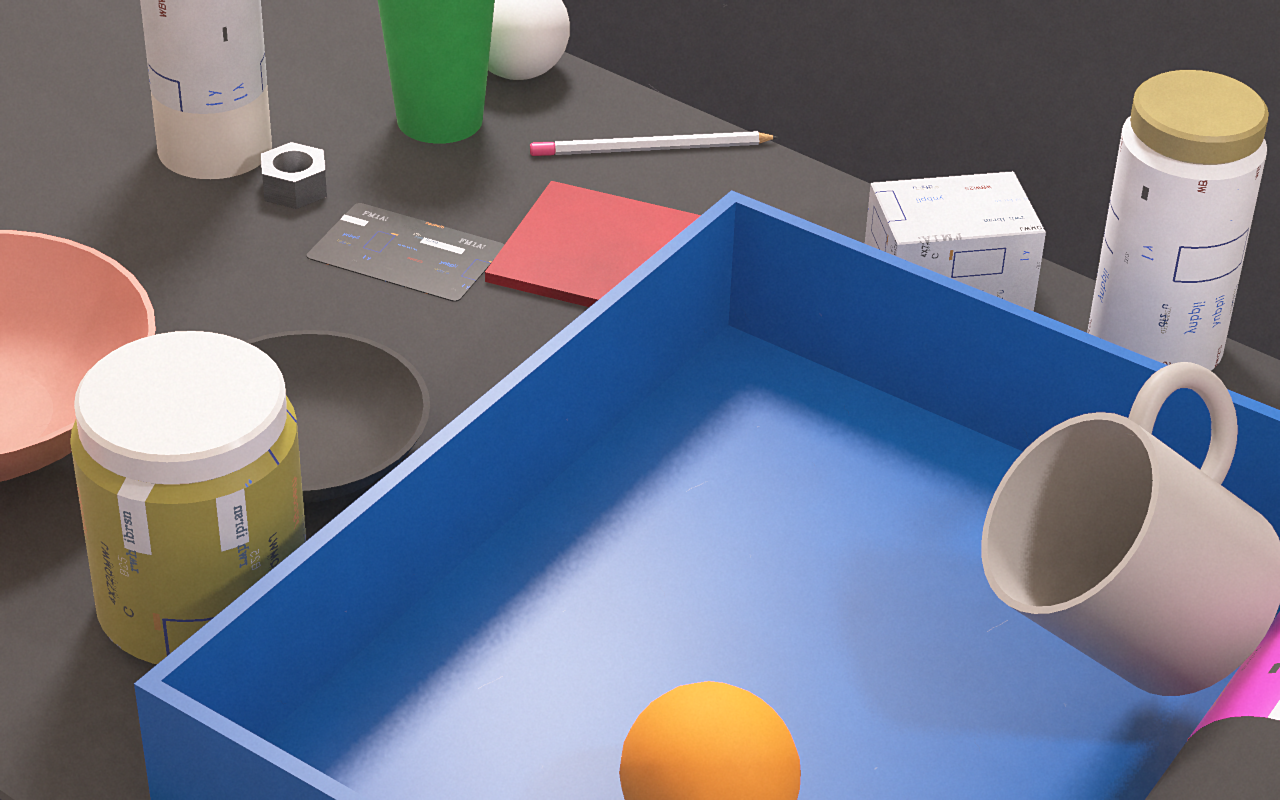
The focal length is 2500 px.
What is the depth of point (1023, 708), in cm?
101.1
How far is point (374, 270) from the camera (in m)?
1.239
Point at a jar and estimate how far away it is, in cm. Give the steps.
Position in the image: (183, 483)
Edges: (81, 510), (300, 477)
Size in pixels = sqrt((300 - 81)^2 + (510 - 477)^2) = 221 px
Actual size ≈ 8.6 cm
Distance from the camera = focal length * actual size / size in pixels = 2500 * 8.6 / 221 = 97.3 cm
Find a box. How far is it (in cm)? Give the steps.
Position in the image: (962, 231)
Edges: (876, 183), (1042, 249)
Size in pixels = sqrt((1042 - 876)^2 + (249 - 183)^2) = 179 px
Actual size ≈ 8.7 cm
Distance from the camera = focal length * actual size / size in pixels = 2500 * 8.7 / 179 = 121.5 cm
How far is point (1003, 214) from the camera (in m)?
1.203
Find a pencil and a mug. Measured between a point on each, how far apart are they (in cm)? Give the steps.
Pencil: pixel (648, 143), depth ≈ 132.7 cm
Mug: pixel (1177, 563), depth ≈ 91.7 cm
Difference across the image ≈ 27.5 cm
Depth difference = 132.7 - 91.7 = 41.0 cm
Total distance = sqrt(difference across the image^2 + depth difference^2) = sqrt(27.5^2 + 41.0^2) = 49.4 cm
